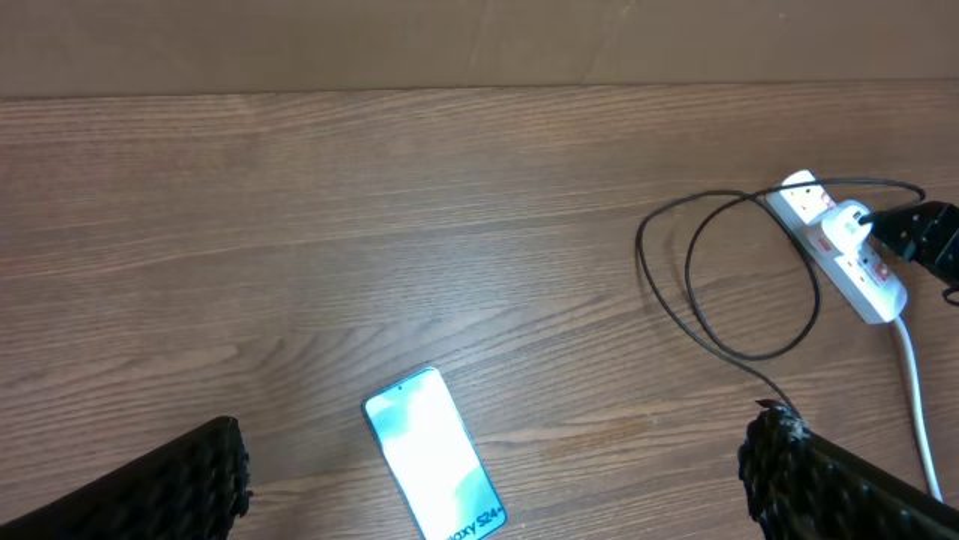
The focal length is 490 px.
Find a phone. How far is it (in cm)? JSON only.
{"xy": [414, 419], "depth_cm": 44.7}
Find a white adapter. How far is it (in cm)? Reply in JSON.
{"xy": [820, 219], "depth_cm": 56.3}
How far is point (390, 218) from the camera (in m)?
0.497
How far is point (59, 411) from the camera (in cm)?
39.6
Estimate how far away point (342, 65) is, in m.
0.488
